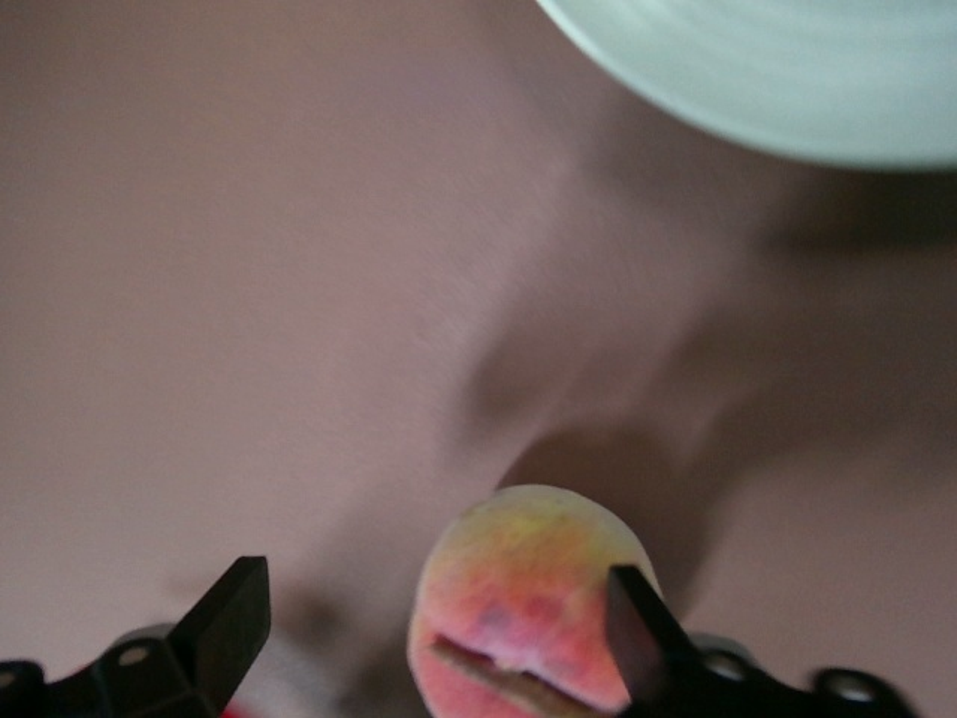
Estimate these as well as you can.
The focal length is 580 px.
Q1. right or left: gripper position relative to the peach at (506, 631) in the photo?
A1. left

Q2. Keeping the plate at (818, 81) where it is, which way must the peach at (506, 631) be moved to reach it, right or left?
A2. right

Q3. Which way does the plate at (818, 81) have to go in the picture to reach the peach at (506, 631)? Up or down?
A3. down

